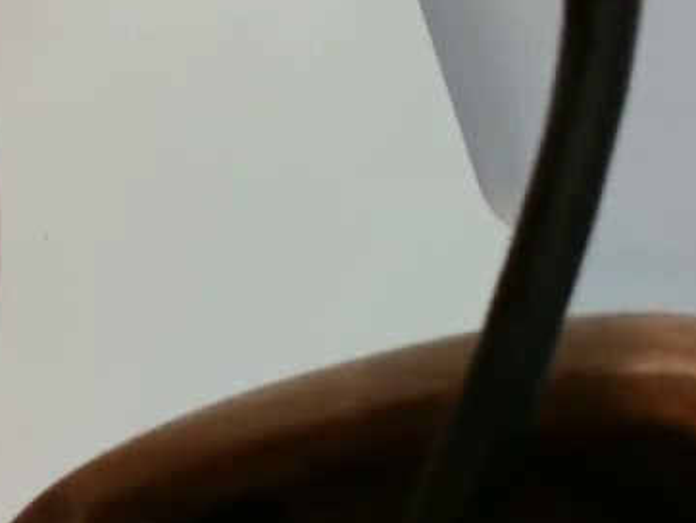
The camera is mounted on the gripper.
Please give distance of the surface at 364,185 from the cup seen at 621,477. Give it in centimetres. 39.0 centimetres
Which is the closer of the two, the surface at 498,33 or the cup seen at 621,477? the cup seen at 621,477
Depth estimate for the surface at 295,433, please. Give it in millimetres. 113 millimetres
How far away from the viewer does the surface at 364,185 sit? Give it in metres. 0.499 metres
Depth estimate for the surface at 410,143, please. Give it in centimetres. 52.6 centimetres
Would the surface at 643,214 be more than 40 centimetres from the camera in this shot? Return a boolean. true
